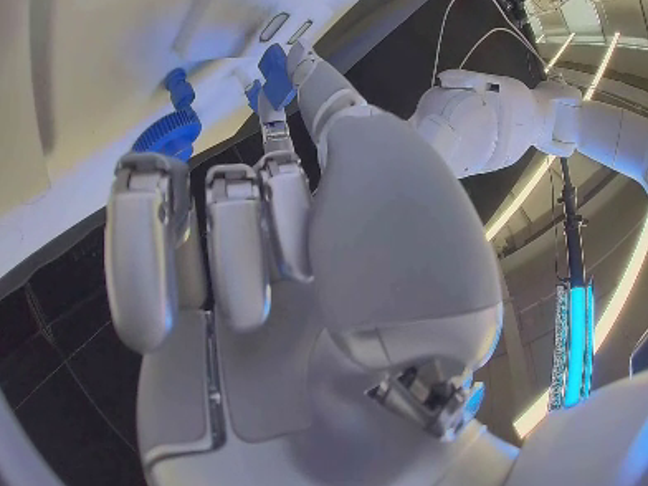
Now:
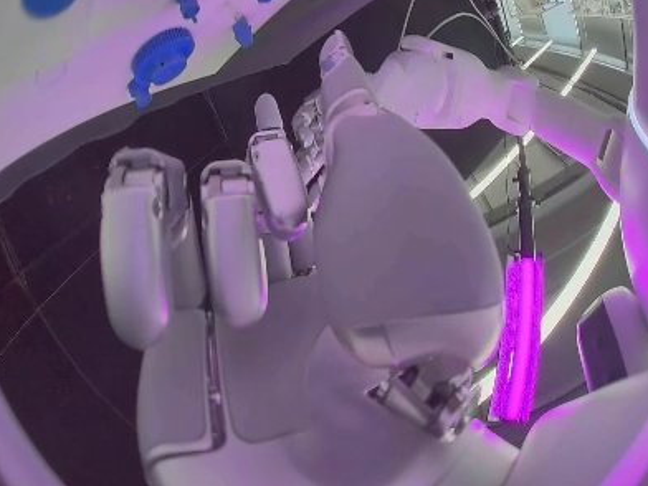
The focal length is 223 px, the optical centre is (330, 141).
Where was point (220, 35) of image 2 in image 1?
[231, 104]
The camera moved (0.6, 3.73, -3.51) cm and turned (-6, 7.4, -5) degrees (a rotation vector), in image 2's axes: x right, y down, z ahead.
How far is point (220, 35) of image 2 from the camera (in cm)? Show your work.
Same point in image 1: (231, 104)
Lens distortion: too large to triangulate
Depth by eye: about 23.8 cm
